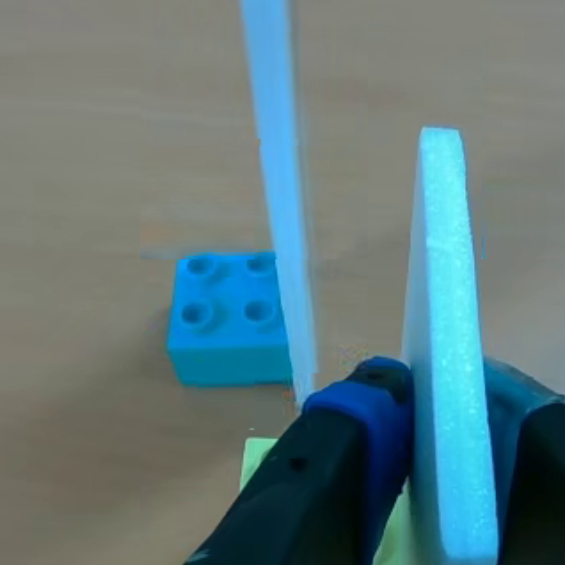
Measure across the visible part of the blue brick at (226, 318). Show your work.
Real size ≈ 3.5 cm
Edges: (225, 252), (229, 385)
Size in the image = √((229 − 225)² + (385 − 252)²) = 133 px
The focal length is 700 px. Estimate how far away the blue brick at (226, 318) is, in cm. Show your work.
Depth = focal length × real size ÷ size in the image = 700 × 3.5 ÷ 133 = 18.4 cm
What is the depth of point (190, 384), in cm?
18.9
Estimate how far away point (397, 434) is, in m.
0.112
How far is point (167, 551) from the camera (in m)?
0.169
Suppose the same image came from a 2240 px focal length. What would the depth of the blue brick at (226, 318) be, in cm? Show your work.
Depth = focal length × real size ÷ size in the image = 2240 × 3.5 ÷ 133 = 58.9 cm
